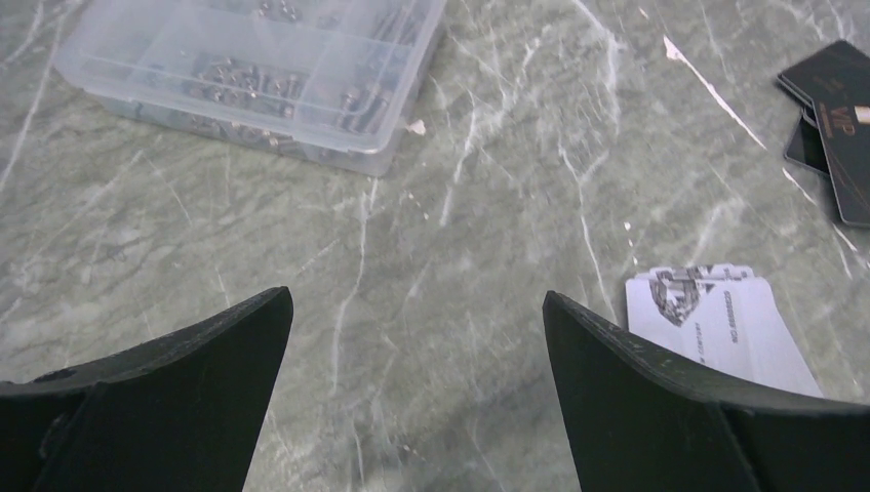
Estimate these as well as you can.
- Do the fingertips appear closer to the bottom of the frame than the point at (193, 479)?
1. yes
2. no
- 2
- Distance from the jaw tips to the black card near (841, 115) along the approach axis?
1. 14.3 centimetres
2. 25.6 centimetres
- 1
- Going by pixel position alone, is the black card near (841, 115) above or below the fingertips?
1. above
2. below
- 1
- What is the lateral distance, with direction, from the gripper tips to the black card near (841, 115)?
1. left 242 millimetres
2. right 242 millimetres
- 2
